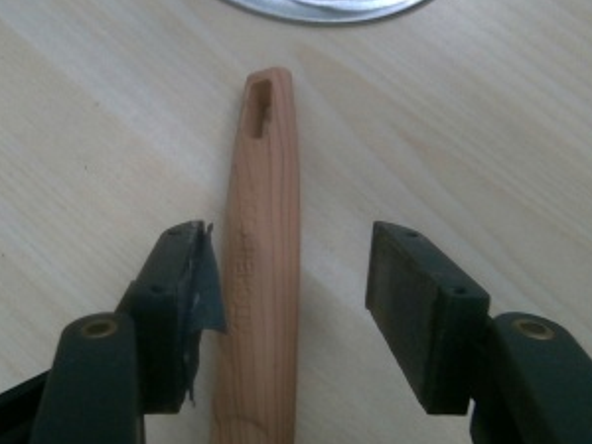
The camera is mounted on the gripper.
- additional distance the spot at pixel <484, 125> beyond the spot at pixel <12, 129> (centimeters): 4
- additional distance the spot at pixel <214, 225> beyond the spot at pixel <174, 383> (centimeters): 7
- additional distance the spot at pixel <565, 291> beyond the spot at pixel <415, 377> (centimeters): 8
